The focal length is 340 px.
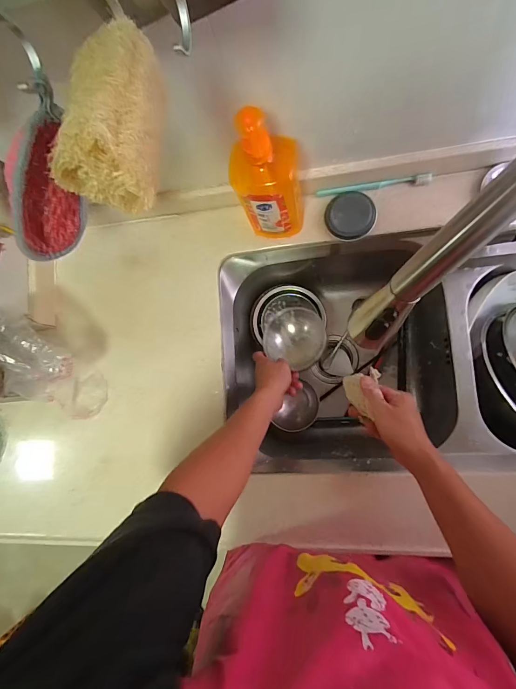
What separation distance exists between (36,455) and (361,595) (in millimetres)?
656

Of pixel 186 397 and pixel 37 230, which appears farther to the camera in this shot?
pixel 186 397

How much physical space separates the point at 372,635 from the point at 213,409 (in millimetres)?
417

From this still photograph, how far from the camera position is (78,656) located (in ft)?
0.71

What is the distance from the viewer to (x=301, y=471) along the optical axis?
58.7 cm

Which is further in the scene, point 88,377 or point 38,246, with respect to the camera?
point 88,377

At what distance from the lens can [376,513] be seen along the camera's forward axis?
534mm

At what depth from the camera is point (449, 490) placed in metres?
0.40

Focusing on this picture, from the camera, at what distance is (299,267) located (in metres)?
0.72

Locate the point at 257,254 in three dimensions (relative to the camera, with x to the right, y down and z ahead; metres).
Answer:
(0.000, -0.167, 0.637)

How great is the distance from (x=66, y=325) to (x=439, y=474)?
66.6 centimetres

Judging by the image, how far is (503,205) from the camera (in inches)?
8.15

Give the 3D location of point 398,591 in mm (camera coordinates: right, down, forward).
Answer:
(149, 263, 366)

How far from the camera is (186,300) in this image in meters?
0.63

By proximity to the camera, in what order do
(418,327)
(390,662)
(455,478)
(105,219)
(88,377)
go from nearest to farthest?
(390,662)
(455,478)
(105,219)
(88,377)
(418,327)

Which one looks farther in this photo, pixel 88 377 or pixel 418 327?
pixel 418 327

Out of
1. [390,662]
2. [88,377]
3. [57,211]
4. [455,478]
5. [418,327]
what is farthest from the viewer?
[418,327]

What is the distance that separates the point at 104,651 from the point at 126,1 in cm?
47.8

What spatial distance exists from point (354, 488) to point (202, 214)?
55.2 centimetres

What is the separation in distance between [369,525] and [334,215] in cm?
49.8

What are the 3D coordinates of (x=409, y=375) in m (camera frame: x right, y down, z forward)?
(0.326, 0.067, 0.742)

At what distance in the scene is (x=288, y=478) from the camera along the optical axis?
577mm

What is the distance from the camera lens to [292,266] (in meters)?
0.72
